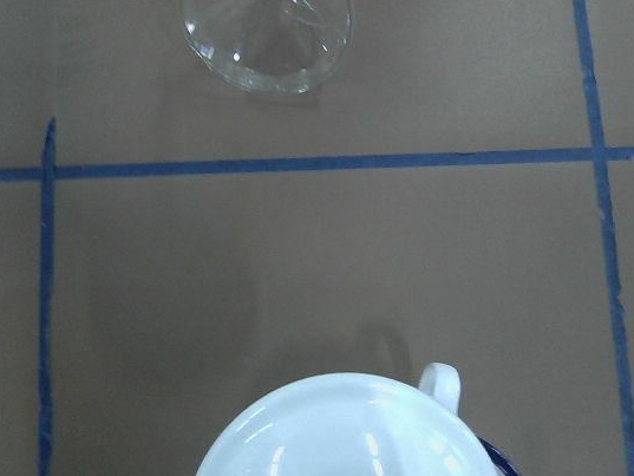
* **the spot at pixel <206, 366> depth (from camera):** 0.378 meters
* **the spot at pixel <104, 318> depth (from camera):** 0.384 meters
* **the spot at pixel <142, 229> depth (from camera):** 0.393 meters
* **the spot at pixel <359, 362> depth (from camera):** 0.377 meters
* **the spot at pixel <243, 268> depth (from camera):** 0.388 meters
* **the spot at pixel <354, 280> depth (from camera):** 0.386 meters
